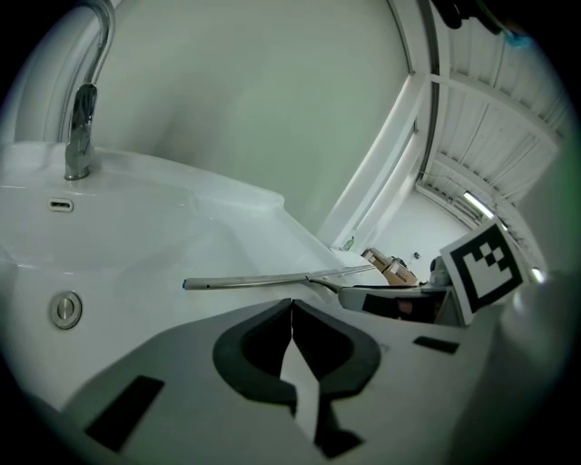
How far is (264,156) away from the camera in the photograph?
55.1 centimetres

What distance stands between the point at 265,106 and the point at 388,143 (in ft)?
3.535

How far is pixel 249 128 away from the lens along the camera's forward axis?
1.431 ft

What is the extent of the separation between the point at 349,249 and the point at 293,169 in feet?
5.118

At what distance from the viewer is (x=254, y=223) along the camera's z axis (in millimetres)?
320

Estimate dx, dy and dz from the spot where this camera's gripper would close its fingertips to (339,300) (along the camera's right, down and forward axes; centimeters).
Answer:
(5.5, 3.3, 4.9)

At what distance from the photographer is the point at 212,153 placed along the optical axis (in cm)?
42.0

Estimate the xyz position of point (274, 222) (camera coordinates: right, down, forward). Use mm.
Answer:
(-44, -25, 378)

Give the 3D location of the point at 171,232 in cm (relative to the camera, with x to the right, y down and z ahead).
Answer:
(-17.9, 0.1, 16.9)

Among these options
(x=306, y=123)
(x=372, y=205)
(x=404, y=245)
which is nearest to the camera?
(x=306, y=123)

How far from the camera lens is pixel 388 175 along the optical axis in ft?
5.459

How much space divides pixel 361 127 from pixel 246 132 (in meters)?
0.834

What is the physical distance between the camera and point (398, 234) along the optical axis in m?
3.392

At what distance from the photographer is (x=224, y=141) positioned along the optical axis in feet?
1.367

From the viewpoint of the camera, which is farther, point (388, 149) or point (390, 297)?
point (388, 149)

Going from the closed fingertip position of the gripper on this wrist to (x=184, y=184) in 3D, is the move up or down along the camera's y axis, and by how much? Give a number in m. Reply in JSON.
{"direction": "up", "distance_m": 0.157}

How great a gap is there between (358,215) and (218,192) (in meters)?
1.179

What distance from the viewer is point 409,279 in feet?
6.705

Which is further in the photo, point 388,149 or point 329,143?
point 388,149

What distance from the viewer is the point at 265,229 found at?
0.323m

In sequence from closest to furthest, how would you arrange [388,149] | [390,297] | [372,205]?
[390,297]
[388,149]
[372,205]

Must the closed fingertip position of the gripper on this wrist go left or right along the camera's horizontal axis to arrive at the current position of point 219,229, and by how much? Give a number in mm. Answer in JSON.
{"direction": "left", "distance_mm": 140}

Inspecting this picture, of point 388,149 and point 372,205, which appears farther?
point 372,205

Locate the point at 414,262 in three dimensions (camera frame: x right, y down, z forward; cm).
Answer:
(356.3, 88.8, 310.6)

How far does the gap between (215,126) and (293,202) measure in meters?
0.577

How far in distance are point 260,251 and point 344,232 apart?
1.107m

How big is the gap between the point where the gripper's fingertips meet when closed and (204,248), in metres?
0.162
